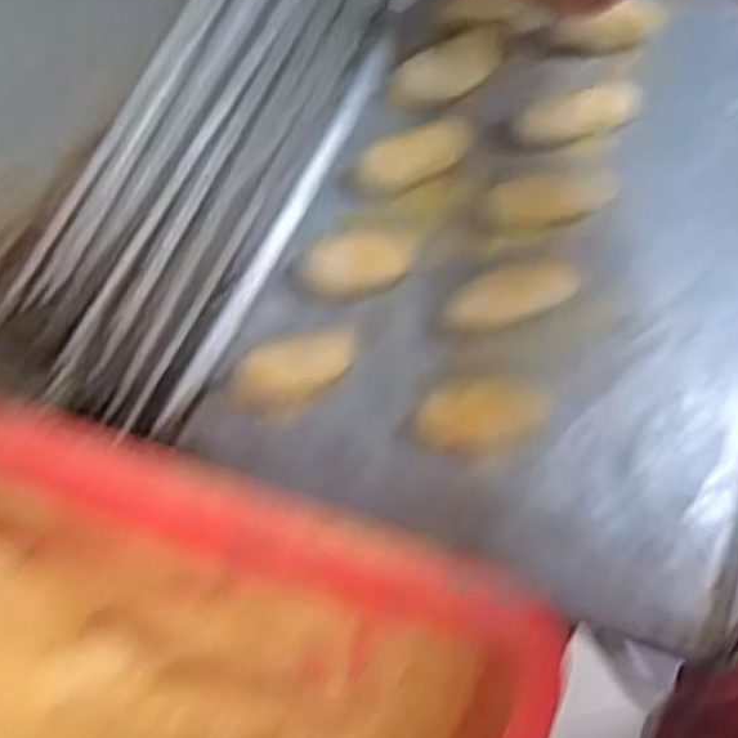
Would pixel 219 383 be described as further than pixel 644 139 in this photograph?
No

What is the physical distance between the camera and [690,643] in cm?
49.7

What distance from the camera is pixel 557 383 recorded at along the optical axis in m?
0.58

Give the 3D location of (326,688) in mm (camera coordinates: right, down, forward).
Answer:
(-22, 164, 512)

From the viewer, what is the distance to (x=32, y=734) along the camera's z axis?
479 mm

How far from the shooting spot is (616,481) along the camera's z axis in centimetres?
54.9

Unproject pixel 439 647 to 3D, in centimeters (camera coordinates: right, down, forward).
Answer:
(3.7, 14.4, 51.6)

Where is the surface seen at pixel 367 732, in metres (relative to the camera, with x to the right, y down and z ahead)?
(-0.001, 0.182, 0.498)

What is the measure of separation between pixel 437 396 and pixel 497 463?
51 millimetres

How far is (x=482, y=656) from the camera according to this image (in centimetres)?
50.2

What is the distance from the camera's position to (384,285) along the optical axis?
603mm

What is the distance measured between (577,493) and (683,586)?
73 millimetres

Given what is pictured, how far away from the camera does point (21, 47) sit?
19.52 inches

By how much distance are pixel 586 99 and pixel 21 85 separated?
1.153ft

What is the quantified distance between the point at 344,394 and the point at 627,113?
271 mm

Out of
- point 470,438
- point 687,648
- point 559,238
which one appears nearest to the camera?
point 687,648

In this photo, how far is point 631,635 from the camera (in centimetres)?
50.3

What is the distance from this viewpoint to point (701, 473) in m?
0.55

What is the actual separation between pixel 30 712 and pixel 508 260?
0.36 m

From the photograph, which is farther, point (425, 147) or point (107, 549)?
point (425, 147)

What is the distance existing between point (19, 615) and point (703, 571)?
0.35m

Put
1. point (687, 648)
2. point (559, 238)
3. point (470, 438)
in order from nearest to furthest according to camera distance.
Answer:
point (687, 648), point (470, 438), point (559, 238)

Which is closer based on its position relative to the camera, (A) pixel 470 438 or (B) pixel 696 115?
(A) pixel 470 438
